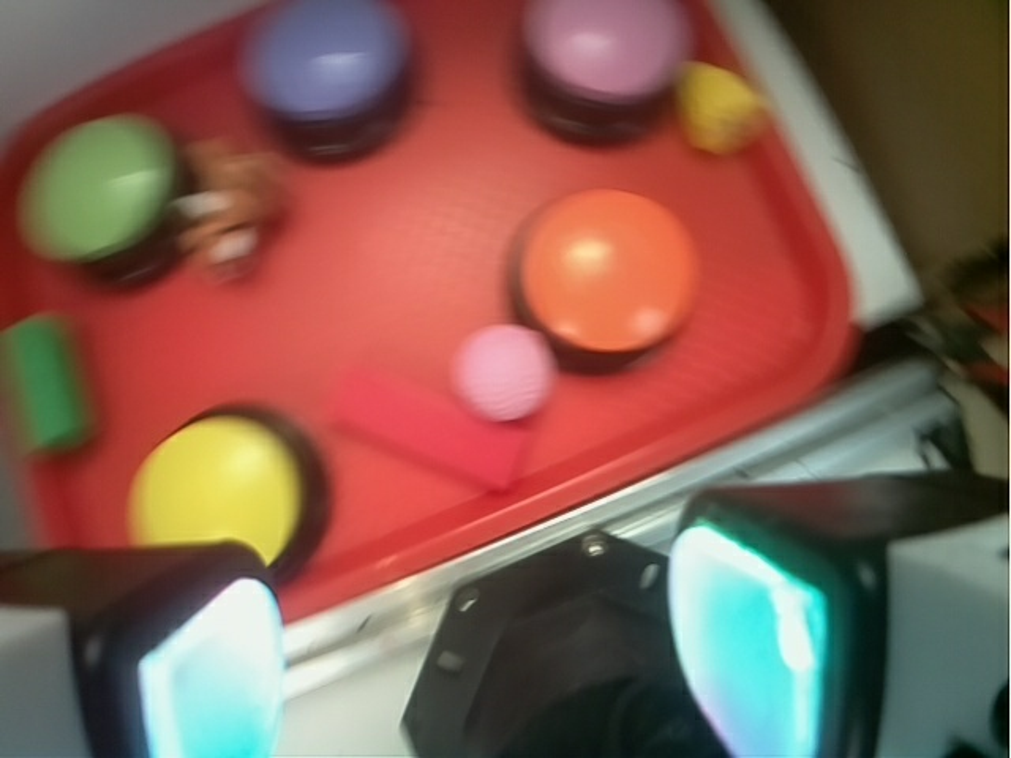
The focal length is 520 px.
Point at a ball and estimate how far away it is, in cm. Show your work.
Pixel: (503, 371)
Opposite edges: (503, 326), (503, 422)
Apparent size = 422 - 326 = 96 px
Real size ~ 4.3 cm
Distance = focal length * real size / apparent size = 520 * 4.3 / 96 = 23.3 cm
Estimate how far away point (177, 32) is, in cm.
27.7
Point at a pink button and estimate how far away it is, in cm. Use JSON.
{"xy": [605, 45], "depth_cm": 23.6}
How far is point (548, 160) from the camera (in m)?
0.27
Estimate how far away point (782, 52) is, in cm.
28.0
